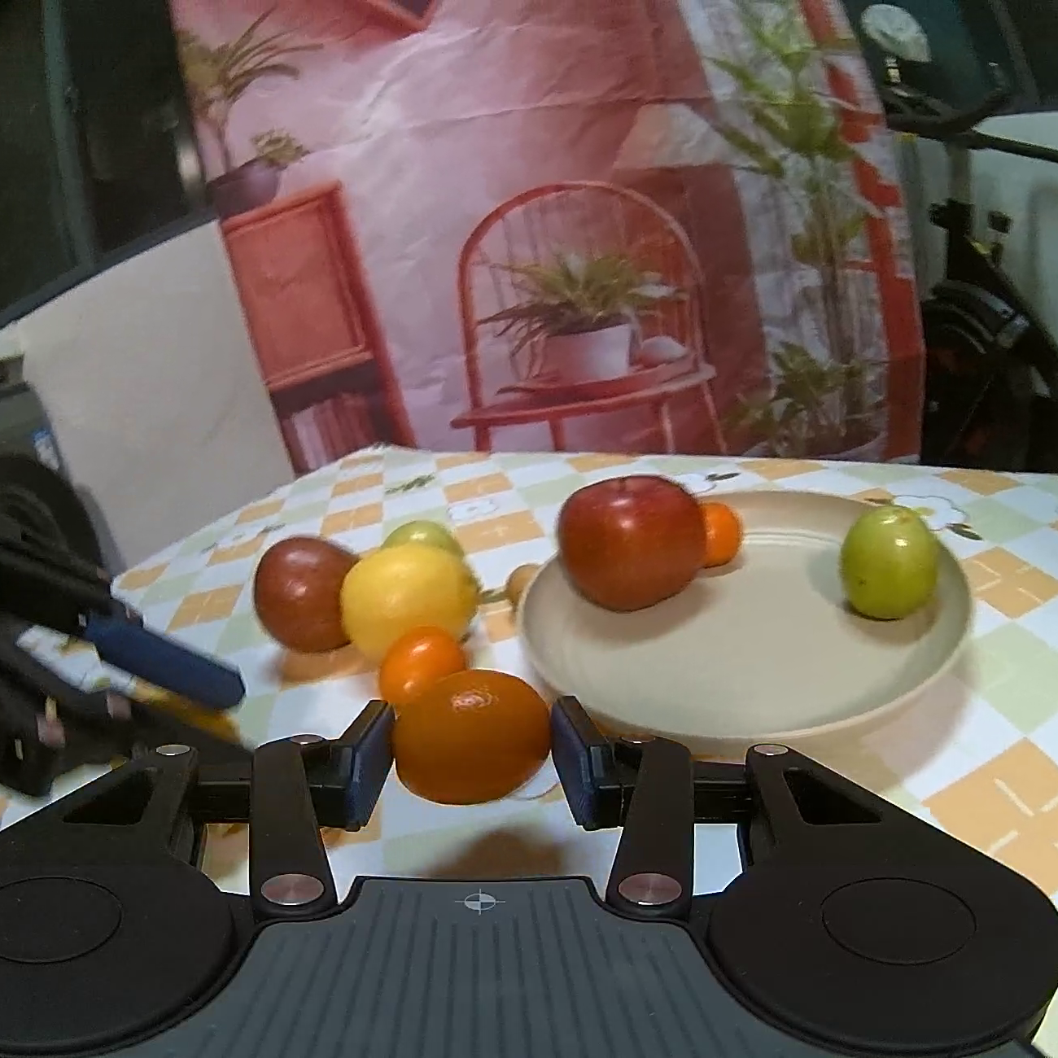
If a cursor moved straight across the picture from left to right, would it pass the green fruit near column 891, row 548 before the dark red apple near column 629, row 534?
No.

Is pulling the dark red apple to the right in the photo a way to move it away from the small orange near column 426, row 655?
Yes.

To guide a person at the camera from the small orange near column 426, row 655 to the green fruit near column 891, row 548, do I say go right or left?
Right.

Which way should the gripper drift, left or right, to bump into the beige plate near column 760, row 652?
Right.

